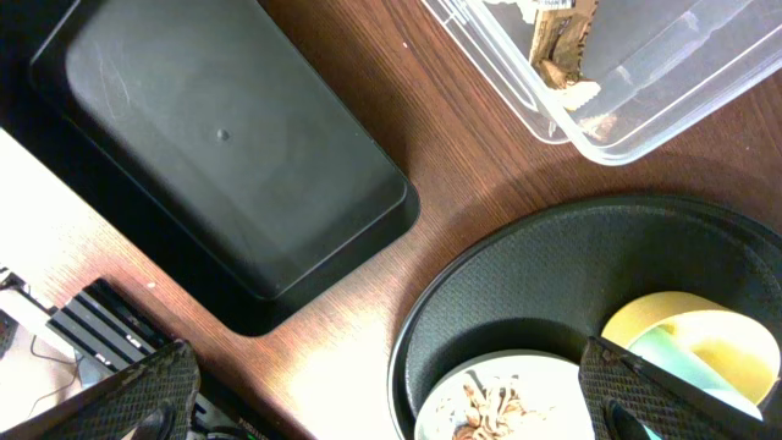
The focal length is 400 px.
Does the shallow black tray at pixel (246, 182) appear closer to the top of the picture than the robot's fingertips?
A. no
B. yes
B. yes
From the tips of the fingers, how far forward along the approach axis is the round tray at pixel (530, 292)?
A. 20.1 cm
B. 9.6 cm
A. 20.1 cm
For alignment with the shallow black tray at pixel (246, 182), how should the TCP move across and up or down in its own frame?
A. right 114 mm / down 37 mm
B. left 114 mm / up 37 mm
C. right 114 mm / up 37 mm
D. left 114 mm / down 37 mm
D. left 114 mm / down 37 mm
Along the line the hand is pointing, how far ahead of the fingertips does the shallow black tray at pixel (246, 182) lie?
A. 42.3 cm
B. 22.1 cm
B. 22.1 cm
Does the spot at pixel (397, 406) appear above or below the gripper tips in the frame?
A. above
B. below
B. below
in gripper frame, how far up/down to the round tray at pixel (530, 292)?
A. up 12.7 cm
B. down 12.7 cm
B. down 12.7 cm
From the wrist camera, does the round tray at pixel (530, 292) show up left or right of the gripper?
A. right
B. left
A. right
